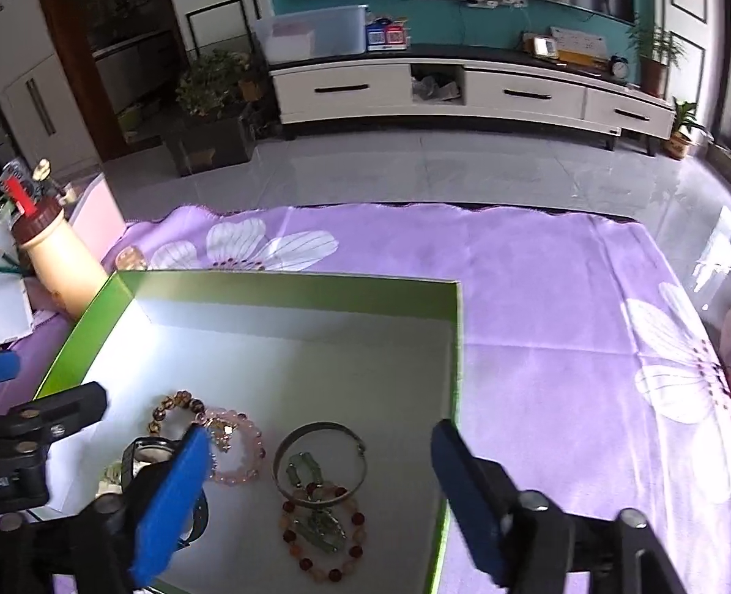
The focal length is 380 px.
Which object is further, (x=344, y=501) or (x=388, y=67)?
(x=388, y=67)

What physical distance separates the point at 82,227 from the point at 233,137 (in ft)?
4.210

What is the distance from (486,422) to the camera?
0.772ft

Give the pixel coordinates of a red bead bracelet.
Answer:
(326, 534)

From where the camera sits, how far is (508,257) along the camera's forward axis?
349 millimetres

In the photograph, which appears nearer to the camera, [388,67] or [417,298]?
[417,298]

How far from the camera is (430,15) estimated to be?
1.436m

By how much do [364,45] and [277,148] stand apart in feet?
2.091

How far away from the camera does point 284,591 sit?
6.42 inches

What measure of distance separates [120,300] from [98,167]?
2.532m

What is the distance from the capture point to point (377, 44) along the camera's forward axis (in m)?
1.394

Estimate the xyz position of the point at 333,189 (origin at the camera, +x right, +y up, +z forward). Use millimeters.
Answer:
(-111, 389, 1326)

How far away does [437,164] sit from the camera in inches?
55.52

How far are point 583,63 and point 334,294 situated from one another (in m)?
2.032

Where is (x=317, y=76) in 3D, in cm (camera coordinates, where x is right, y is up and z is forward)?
(-18.2, 96.4, 143.1)

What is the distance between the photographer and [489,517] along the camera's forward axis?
0.222ft

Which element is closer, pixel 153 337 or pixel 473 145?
pixel 153 337

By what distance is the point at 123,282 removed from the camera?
276 mm

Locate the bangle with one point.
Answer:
(320, 440)
